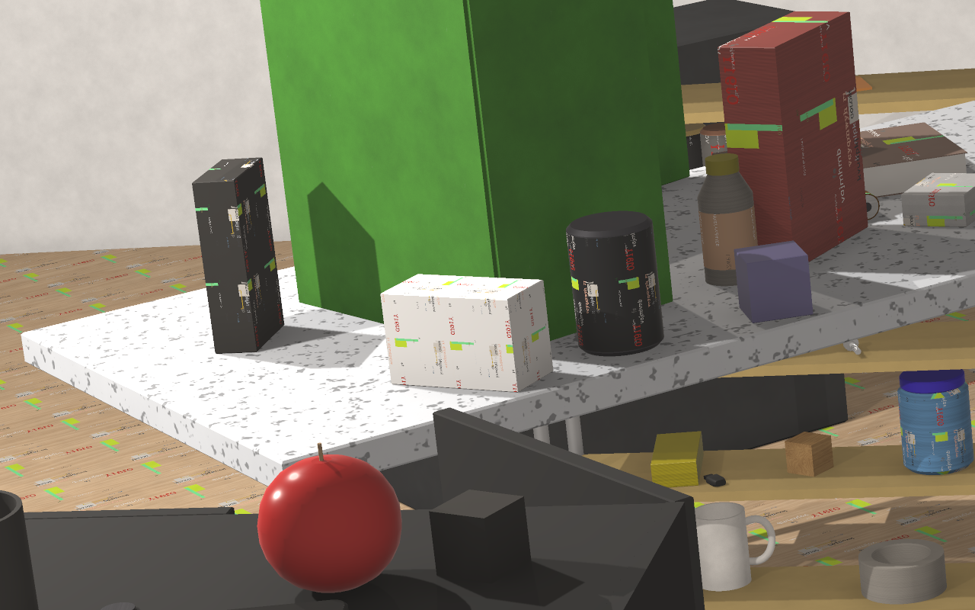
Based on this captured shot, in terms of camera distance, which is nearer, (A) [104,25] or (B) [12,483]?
(B) [12,483]

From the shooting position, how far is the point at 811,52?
3.18 meters

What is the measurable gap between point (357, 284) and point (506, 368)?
31.2 centimetres

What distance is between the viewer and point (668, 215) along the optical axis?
342.4cm

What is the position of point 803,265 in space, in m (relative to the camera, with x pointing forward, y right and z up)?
(3.017, 0.272, 0.034)

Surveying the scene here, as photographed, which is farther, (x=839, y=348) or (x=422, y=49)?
(x=839, y=348)

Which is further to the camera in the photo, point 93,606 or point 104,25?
point 104,25

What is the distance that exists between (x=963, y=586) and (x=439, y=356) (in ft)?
5.55

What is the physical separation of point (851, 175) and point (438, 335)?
1.725 ft

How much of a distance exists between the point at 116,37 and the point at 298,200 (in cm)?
350.0

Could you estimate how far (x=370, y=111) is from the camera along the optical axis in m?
3.09

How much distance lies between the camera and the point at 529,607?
1958mm

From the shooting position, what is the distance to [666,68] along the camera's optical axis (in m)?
3.52

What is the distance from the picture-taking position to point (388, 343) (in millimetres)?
2956

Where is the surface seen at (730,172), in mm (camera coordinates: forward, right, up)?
(3132, 217, 118)

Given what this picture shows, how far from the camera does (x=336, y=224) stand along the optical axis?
125.10 inches

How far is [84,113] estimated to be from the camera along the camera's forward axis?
671.4 centimetres
